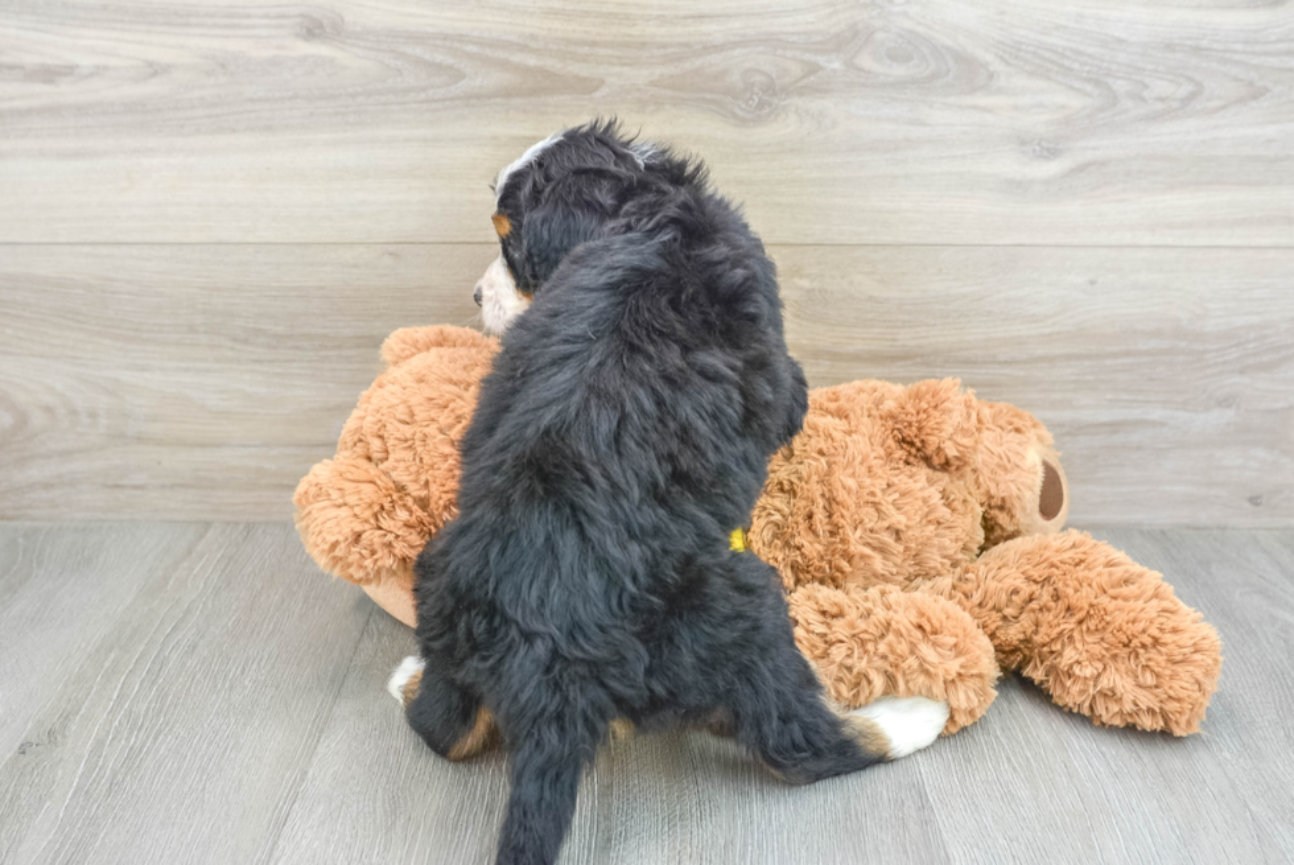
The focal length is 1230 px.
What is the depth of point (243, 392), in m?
0.81
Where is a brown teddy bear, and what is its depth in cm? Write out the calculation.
Position in the image: (843, 544)
Edge pixels: (341, 439), (1212, 630)
Span in the image = √((1212 - 341)² + (630 - 439)²) = 892 px
True span ≈ 47.0 cm
Distance = focal length · true span / span in the image = 1230 · 47.0 / 892 = 64.8 cm
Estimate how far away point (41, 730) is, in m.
0.64
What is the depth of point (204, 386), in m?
0.81
